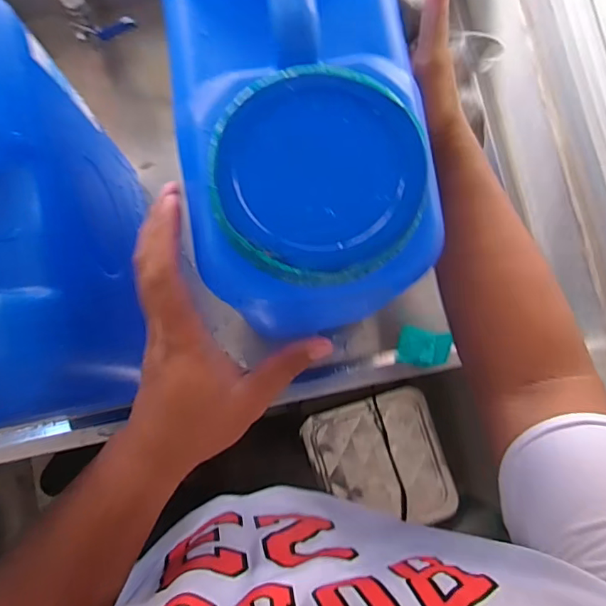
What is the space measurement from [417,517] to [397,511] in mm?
42

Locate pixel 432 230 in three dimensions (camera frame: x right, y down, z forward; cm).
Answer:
(8.0, -4.4, 31.8)

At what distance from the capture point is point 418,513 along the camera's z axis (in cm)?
107.9

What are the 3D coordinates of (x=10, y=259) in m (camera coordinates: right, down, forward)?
(-0.208, -0.031, 0.367)

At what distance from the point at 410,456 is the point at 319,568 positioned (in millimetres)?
765

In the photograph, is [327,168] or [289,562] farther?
[289,562]

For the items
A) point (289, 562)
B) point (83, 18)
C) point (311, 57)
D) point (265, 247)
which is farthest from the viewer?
point (83, 18)

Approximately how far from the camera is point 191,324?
0.332 metres

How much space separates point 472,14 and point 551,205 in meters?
0.319

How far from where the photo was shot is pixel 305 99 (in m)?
0.289

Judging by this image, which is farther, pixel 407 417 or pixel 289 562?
pixel 407 417

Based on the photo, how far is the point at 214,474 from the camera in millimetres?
1372

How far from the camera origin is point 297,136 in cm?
28.7

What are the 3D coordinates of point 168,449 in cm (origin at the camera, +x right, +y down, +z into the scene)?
(-8.8, 9.5, 33.7)

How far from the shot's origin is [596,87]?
0.563 meters

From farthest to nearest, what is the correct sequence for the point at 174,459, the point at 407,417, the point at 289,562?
the point at 407,417 → the point at 289,562 → the point at 174,459

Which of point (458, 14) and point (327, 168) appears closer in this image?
point (327, 168)

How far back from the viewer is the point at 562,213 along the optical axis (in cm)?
62.3

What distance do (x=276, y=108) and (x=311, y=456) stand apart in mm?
923

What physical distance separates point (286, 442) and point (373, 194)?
1.201 m

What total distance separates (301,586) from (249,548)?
7.9cm

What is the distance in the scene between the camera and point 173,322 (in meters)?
0.332

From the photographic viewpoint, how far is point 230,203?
279 millimetres
